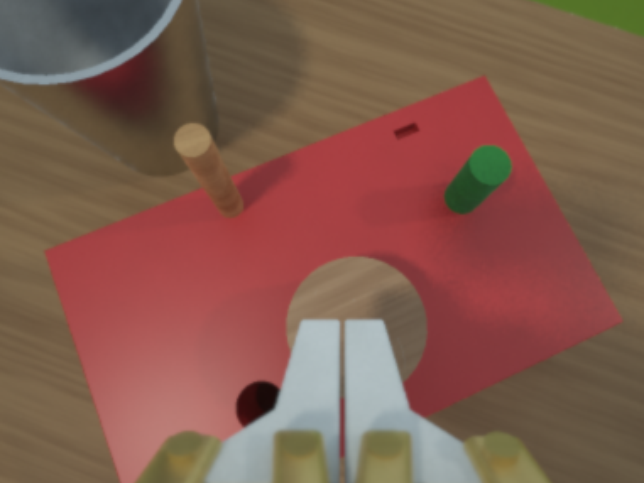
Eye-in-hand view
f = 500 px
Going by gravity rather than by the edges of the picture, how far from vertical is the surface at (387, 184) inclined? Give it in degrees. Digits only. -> 90
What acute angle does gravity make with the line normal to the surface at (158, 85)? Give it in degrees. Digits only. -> 83
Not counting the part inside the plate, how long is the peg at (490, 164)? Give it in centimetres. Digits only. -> 3.6
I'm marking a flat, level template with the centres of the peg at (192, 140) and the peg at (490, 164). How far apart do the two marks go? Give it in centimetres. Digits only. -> 9.5
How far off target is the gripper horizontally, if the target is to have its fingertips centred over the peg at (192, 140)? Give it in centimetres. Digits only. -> 7.5
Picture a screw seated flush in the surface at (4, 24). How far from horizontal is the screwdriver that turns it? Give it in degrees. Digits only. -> 6
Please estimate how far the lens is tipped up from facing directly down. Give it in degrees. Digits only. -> 13
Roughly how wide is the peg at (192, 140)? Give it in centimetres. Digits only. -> 1.0
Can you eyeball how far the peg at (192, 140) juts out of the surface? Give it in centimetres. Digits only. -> 6.3
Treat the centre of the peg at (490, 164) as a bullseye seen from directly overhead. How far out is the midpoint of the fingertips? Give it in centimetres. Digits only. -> 8.6
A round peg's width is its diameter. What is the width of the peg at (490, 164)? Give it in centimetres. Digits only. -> 1.5
